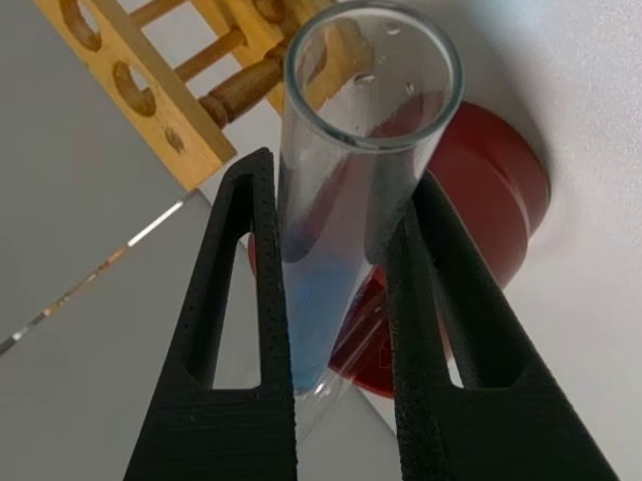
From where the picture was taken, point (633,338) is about 0.294 m away.
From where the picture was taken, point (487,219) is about 0.241 m away.
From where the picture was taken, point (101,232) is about 0.432 m away.
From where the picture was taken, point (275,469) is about 0.074 m away.
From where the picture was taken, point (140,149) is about 0.454 m away.
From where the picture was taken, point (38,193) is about 0.417 m away.
